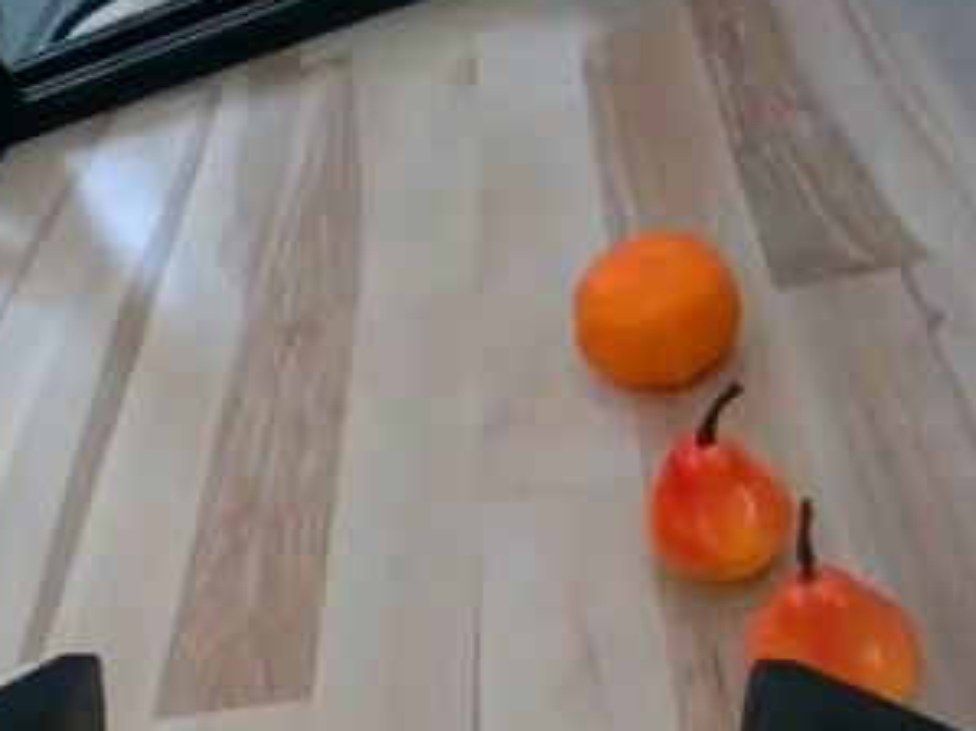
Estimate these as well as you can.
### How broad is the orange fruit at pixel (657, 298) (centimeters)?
4.2

